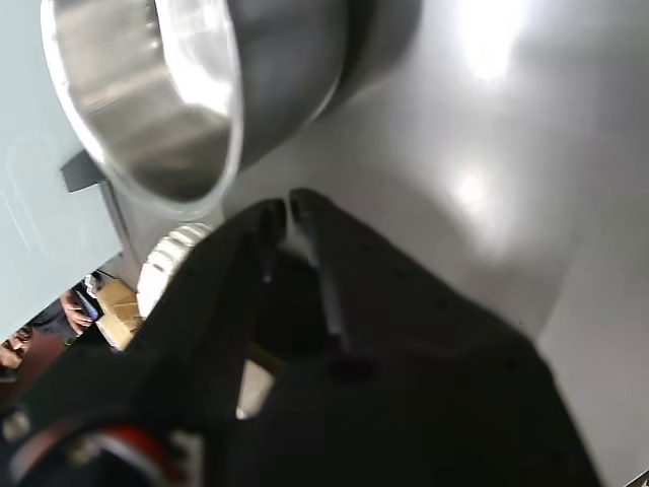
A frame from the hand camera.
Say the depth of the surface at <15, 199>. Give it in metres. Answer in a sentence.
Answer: I'd say 0.441 m.
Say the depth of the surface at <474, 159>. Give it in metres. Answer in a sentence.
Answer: I'd say 0.217 m.
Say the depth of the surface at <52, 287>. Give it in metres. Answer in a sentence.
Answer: I'd say 0.541 m.
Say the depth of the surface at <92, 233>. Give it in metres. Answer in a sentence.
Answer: I'd say 0.571 m.
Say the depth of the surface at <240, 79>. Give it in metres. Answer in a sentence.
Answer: I'd say 0.148 m.
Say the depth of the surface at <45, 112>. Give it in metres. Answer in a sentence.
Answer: I'd say 0.426 m.
